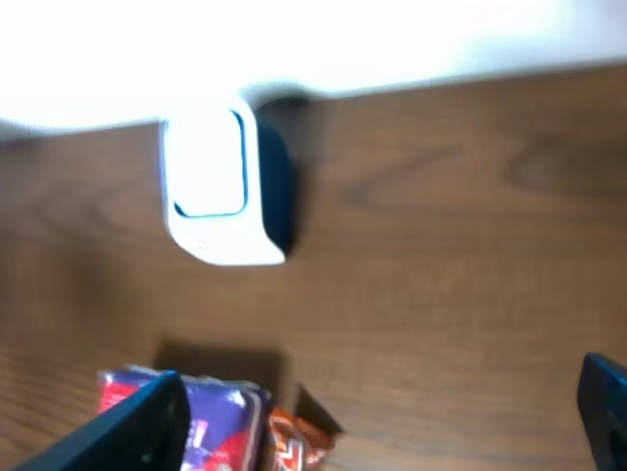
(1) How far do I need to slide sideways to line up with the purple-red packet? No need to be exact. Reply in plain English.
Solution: Maybe 10 centimetres to the left.
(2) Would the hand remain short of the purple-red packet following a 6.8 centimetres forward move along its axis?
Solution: Yep.
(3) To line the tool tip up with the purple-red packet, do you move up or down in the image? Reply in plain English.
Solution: Move the hand down.
